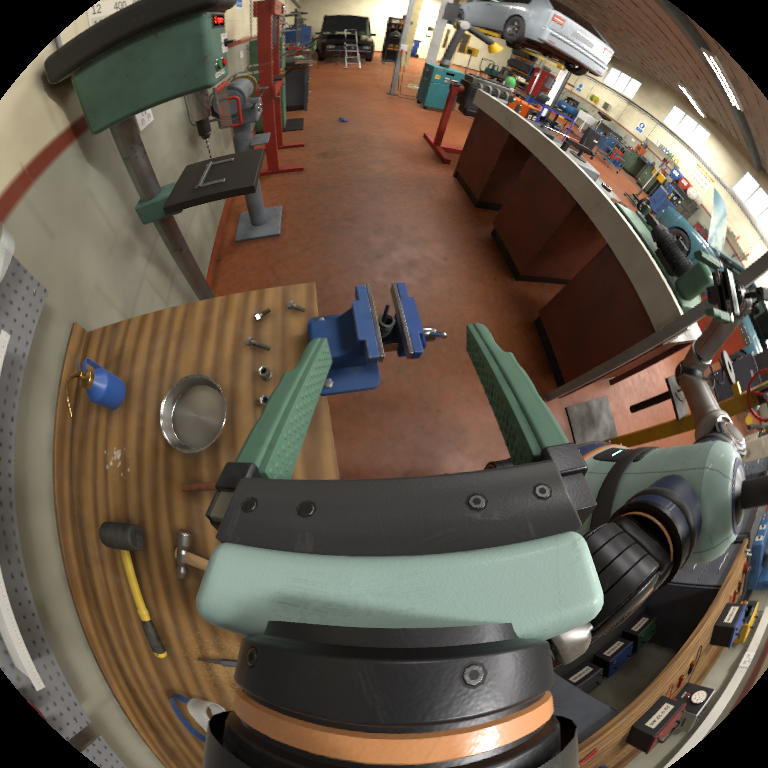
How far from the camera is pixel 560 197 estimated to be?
1.245 meters

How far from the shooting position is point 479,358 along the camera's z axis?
132mm

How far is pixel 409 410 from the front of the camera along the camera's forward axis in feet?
4.844

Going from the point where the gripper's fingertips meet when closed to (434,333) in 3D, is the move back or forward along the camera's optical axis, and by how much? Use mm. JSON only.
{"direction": "forward", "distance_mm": 352}

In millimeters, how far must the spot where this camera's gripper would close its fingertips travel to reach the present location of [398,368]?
1382

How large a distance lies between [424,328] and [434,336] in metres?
0.036

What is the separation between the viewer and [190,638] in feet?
1.055

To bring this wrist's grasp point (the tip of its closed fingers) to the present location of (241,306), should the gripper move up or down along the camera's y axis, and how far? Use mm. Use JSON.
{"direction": "up", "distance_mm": 149}

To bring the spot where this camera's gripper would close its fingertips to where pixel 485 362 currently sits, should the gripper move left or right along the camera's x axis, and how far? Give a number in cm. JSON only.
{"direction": "right", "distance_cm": 3.8}

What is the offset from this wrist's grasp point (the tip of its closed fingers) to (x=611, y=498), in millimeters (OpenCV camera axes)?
(307, 182, 122)

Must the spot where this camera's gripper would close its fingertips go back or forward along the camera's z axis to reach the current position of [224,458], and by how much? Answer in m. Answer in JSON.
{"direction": "forward", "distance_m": 0.302}

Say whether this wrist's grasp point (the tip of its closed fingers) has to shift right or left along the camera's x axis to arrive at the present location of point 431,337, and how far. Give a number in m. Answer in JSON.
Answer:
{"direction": "right", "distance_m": 0.085}

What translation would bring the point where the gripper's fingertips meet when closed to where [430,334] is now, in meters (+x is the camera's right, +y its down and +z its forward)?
(0.081, -0.070, 0.371)

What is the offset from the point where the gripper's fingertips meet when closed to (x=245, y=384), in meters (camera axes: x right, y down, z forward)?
(-0.279, 0.025, 0.354)

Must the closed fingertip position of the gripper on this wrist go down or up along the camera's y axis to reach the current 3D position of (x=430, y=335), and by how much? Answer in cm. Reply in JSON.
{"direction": "up", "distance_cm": 6.8}

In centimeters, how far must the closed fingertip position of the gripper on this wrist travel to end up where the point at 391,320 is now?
33.9

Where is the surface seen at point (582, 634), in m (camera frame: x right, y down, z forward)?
(0.159, 0.201, 0.127)

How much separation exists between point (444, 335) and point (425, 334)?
0.068 meters

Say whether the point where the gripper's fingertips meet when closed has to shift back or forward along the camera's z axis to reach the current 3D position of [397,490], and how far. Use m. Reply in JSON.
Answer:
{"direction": "back", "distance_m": 0.106}
